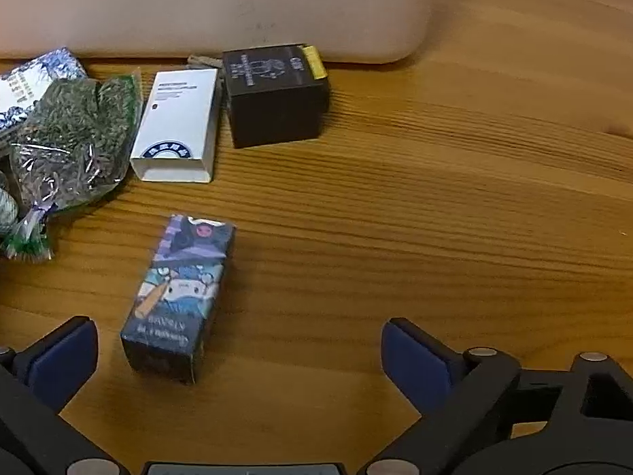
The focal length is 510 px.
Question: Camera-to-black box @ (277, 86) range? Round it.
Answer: Around 8 in.

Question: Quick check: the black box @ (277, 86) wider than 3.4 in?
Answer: No.

